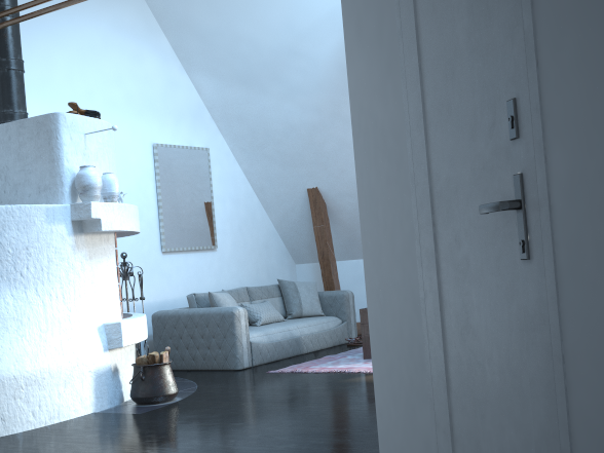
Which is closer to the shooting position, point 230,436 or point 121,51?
point 230,436

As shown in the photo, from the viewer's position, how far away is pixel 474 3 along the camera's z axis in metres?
2.51

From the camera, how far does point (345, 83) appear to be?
9.83 metres

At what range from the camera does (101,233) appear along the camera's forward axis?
283 inches

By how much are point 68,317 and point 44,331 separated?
259 millimetres

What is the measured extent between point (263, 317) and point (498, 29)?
25.0 feet

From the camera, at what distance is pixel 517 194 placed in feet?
7.53

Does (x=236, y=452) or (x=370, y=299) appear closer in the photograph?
(x=370, y=299)

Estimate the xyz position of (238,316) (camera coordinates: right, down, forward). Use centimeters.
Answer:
(-61, 88, 878)

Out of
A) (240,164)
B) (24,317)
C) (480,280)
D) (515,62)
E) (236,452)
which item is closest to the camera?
(515,62)

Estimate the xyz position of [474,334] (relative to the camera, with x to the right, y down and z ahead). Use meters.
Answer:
(0.50, 0.32, 2.68)

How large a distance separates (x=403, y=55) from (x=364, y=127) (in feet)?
1.86

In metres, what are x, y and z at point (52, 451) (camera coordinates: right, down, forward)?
(-1.50, 1.35, 5.38)

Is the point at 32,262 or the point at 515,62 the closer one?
the point at 515,62

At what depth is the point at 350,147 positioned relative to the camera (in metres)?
10.4

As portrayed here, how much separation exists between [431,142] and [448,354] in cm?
67

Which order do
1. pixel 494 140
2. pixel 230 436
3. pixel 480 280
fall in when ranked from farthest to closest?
pixel 230 436
pixel 480 280
pixel 494 140

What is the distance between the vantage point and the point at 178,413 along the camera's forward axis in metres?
6.44

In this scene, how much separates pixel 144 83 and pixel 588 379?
27.5ft

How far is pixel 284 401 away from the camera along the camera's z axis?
663 cm

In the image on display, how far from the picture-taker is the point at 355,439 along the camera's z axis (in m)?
5.08

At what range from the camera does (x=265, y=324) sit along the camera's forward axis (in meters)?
9.82

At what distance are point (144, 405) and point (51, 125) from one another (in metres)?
2.27
